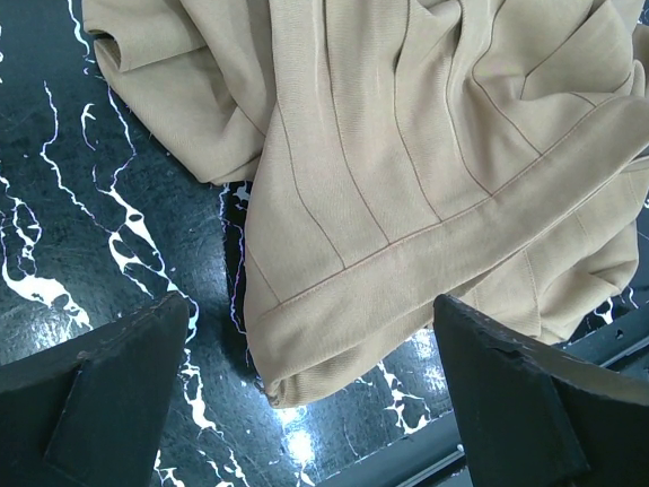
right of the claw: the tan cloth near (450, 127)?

Yep

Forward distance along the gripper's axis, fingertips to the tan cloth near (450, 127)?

0.161 m

